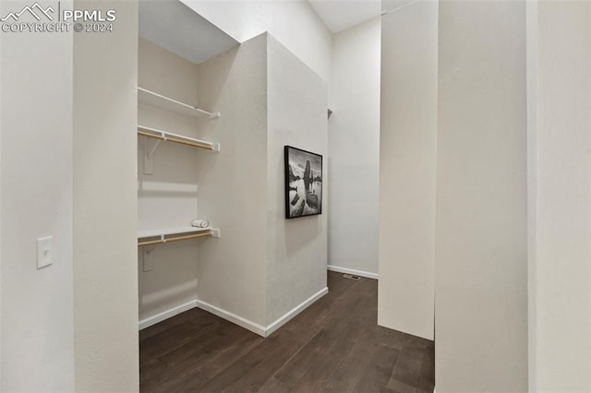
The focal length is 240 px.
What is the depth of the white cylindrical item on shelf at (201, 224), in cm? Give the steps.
Edges: (191, 223), (209, 223)
Actual span ≈ 19.1 cm
Span in pixels = 209 - 191 = 18 px
Depth = focal length · actual span / span in pixels = 240 · 19.1 / 18 = 254.7 cm
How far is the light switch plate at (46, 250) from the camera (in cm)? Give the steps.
Edges: (44, 236), (45, 267)
Actual span ≈ 11.6 cm
Span in pixels = √((45 - 44)² + (267 - 236)²) = 31 px
Depth = focal length · actual span / span in pixels = 240 · 11.6 / 31 = 89.8 cm
